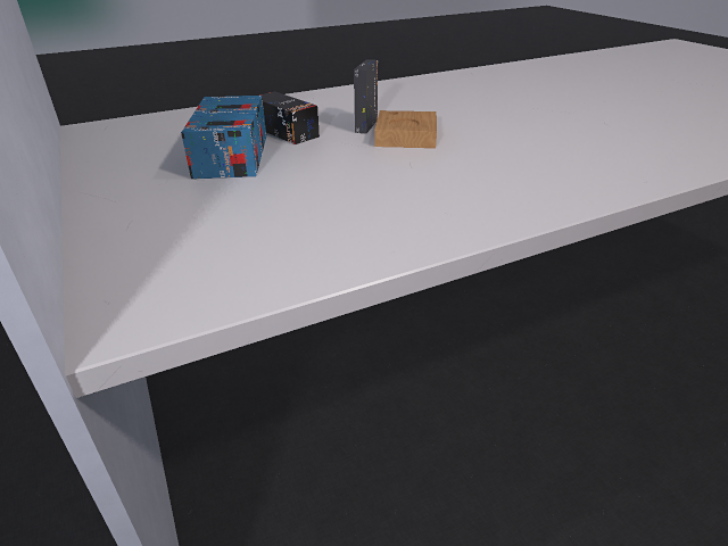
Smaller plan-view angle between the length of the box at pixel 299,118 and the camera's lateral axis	47 degrees
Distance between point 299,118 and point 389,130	0.143m
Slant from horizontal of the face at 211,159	90 degrees
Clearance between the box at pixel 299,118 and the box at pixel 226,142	0.010m
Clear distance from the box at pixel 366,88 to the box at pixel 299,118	0.061m
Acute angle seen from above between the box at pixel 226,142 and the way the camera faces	3 degrees
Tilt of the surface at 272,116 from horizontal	90 degrees
